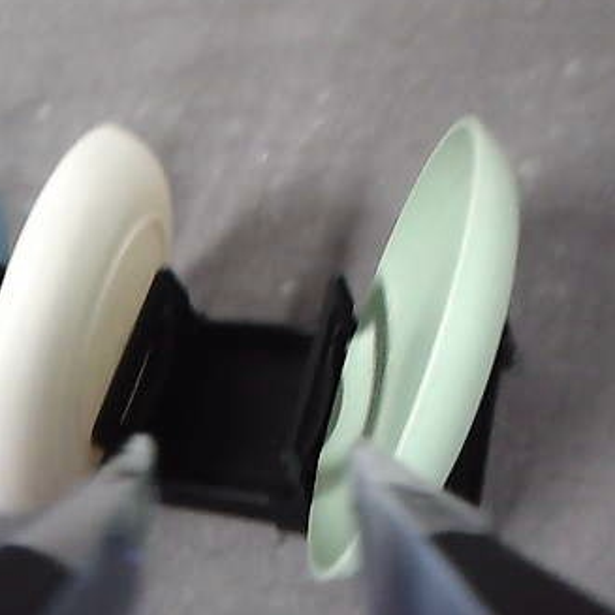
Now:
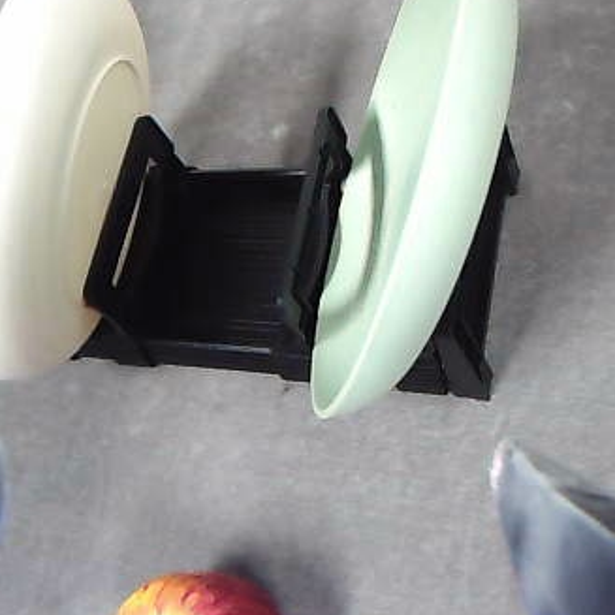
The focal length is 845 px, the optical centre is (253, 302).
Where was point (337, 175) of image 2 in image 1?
[342, 338]
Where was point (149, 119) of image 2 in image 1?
[169, 272]
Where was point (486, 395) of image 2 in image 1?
hidden
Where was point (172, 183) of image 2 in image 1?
[184, 329]
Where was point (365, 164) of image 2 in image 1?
[369, 330]
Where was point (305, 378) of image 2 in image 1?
[301, 532]
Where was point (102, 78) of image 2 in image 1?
[133, 236]
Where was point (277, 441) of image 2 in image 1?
[269, 595]
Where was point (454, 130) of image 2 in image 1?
[461, 322]
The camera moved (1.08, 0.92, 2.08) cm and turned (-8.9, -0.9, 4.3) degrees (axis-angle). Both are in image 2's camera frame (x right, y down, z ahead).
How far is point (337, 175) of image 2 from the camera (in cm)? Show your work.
Match in image 1: (342, 338)
Lens distortion: small
With the camera's turn undone = (342, 338) rotated by (8.9, 0.9, -4.3) degrees = (354, 199)
Parallax in y = 199 − 175 = 24 px
Pixels from centre = 199 − 302 = -103 px
Depth = (focal length × move down − pixels from centre × move ahead) ÷ parallax = (845 × 0.92 − (-103) × 2.08) ÷ 24 = (777.4 − (-214.24)) ÷ 24 = 991.64 ÷ 24 = 41.3 cm
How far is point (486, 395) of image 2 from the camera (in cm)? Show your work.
Match in image 1: hidden, so can't triangulate
Depth ≈ 37.6 cm
